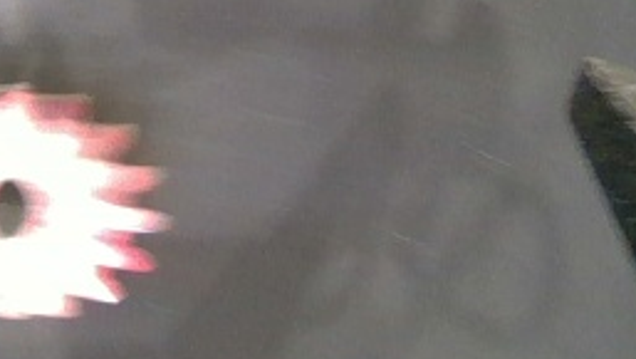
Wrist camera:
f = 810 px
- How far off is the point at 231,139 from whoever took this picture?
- 0.178 metres.
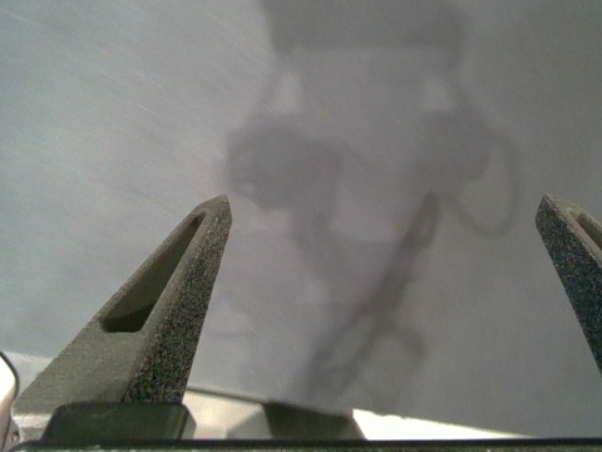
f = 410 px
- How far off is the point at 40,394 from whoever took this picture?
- 0.070 metres.
